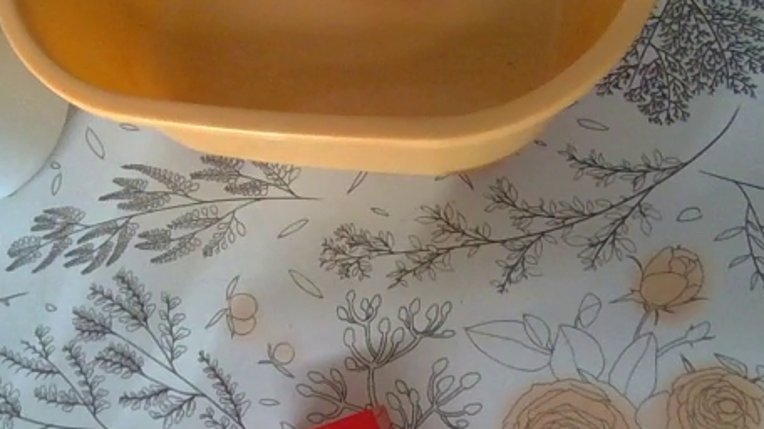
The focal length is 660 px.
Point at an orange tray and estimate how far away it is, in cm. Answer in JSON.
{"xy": [305, 54], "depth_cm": 21.3}
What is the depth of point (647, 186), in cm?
19.3
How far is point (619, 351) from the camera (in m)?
0.189
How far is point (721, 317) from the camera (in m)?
0.185
